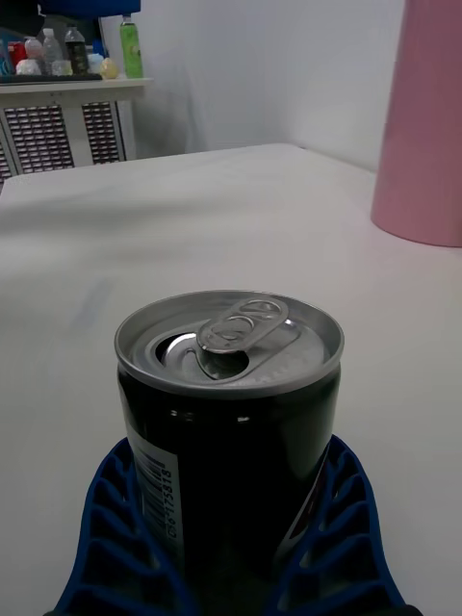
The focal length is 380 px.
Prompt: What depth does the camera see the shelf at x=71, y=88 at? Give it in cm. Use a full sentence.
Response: The depth of the shelf at x=71, y=88 is 133.7cm.

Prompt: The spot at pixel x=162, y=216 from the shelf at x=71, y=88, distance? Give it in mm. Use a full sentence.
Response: The direct distance between the spot at pixel x=162, y=216 and the shelf at x=71, y=88 works out to 1170mm.

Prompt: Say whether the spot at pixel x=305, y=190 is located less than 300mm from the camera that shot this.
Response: no

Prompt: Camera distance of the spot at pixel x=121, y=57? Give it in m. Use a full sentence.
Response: The estimated depth of the spot at pixel x=121, y=57 from the camera is 1.901m.

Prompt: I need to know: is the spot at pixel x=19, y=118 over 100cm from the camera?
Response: yes

